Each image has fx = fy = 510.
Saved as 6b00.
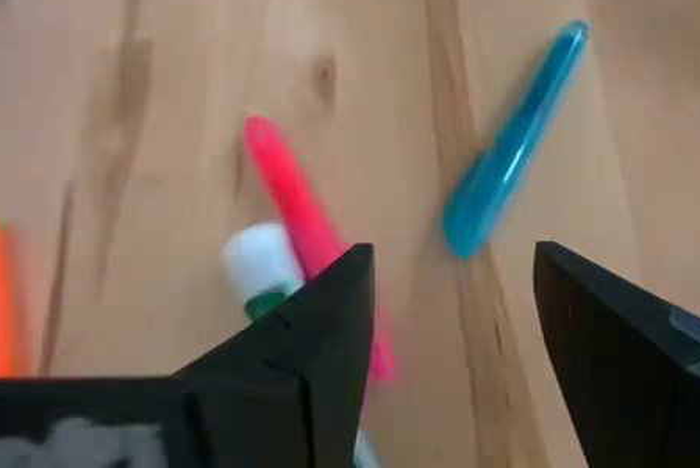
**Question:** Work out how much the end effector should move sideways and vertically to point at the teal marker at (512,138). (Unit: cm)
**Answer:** right: 1.9 cm / up: 1.3 cm

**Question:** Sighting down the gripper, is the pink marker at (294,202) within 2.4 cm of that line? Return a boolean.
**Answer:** false

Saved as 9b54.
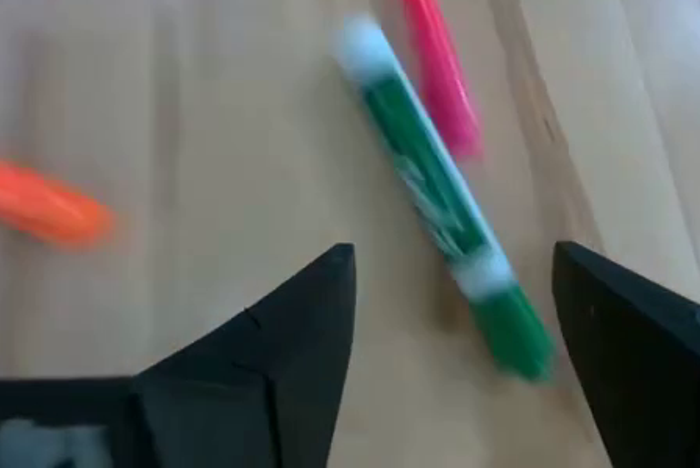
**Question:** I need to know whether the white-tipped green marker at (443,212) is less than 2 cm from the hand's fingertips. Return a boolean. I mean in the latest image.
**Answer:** false

